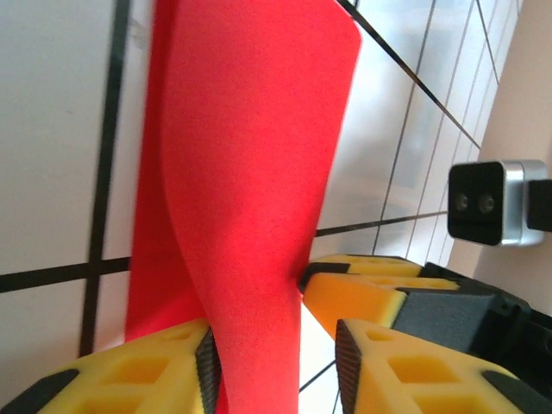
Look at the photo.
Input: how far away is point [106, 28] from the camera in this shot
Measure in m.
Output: That's 0.071 metres.
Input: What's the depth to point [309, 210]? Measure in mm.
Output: The camera is 154 millimetres from point [309, 210].
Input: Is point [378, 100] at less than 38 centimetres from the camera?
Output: Yep
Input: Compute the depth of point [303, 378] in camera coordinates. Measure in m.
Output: It's roughly 0.202 metres from the lens.
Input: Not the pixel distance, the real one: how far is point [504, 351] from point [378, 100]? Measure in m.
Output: Straight line: 0.134 metres.
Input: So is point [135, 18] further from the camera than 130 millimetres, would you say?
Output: Nope
